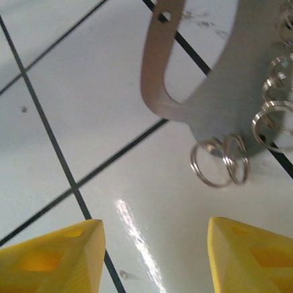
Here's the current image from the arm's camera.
is the white tiles at column 70, row 98 on the gripper's right side
Reply YES or NO.
NO

Q: Based on the wrist camera image, which vertical direction must the end effector shift to point directly at the white tiles at column 70, row 98?
up

What is the depth gap between the gripper fingertips and the white tiles at column 70, row 98, along the approach direction only in centimetres? Number only.
9.8

